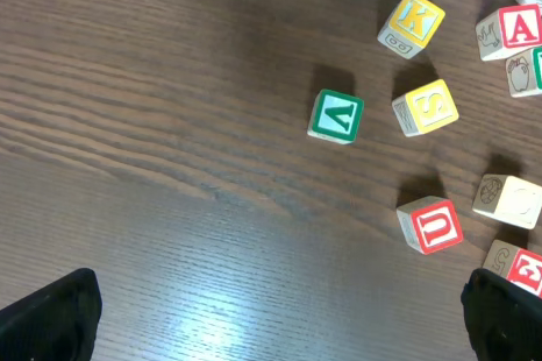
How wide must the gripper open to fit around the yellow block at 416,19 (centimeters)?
3.0 cm.
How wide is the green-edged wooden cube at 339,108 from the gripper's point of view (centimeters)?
3.2 cm.
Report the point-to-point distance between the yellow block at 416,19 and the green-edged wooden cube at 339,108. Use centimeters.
8.3 cm.
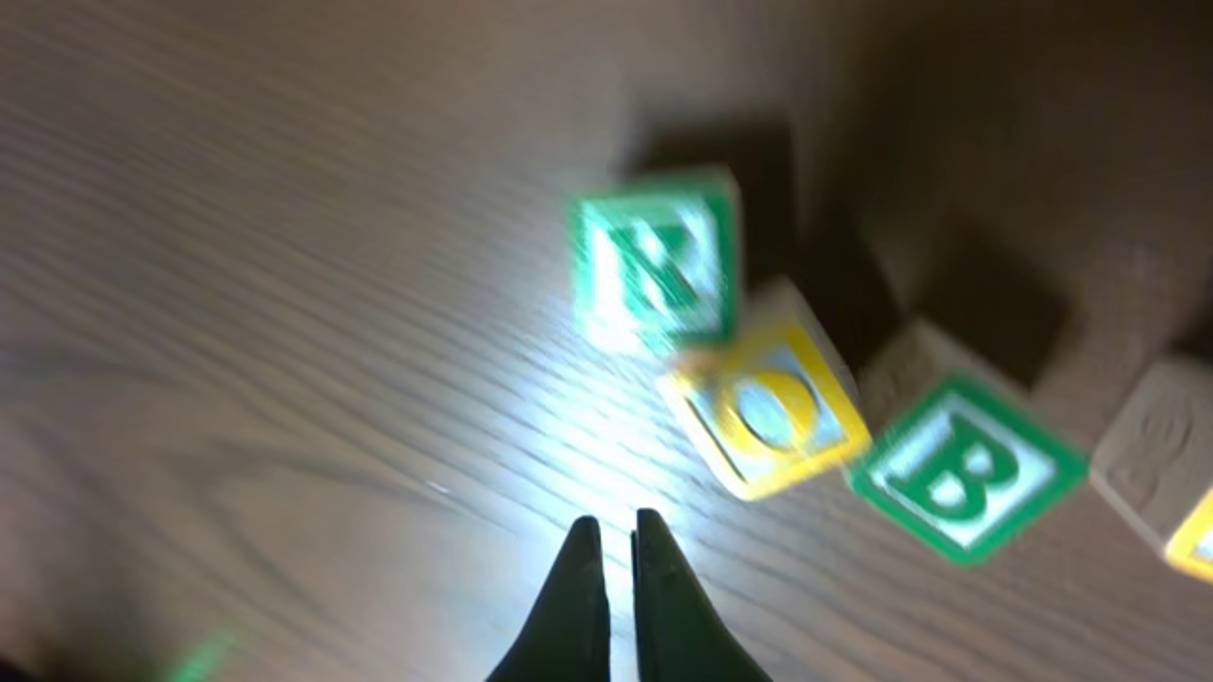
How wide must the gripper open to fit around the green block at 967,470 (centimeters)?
2.9 cm.
